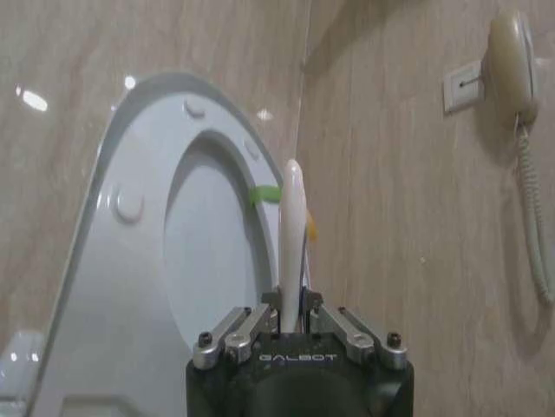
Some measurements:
<question>Camera-wise, the spot at x=201, y=191 or the handle located at x=292, y=235, which is closer?</question>
<answer>The handle located at x=292, y=235</answer>
<question>Say how far the spot at x=498, y=150 is from the handle located at x=292, y=235. In inches, please.</question>
<answer>Approx. 26.8in</answer>
<question>Need depth of the spot at x=414, y=132 from the camera. In inches, please.</question>
<answer>Approx. 32.1in</answer>
<question>Distance from camera to the spot at x=375, y=138: does it exceed 60in?</question>
<answer>Nope</answer>
<question>Please tell me the depth of the spot at x=89, y=193 as seen from the camera. In inches, please.</question>
<answer>Approx. 13.2in</answer>
<question>camera to the spot at x=356, y=232 distance pls
In inches, please.</question>
<answer>Approx. 34.3in</answer>
